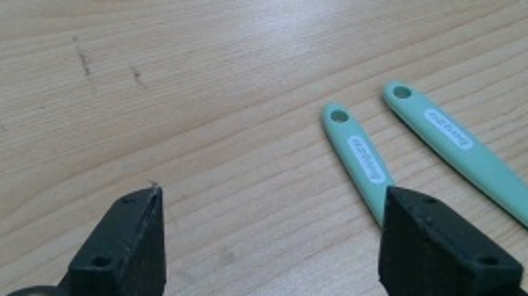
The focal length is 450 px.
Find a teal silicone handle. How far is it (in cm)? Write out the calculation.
Position in the image: (350, 140)
Opposite edges: (345, 169), (376, 152)
Span in the image = √((376 - 345)² + (169 - 152)²) = 35 px
True span ≈ 1.4 cm
Distance = focal length × true span / span in the image = 450 × 1.4 / 35 = 18.0 cm
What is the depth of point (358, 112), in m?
0.20
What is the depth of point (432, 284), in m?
0.08
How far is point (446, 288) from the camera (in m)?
0.08
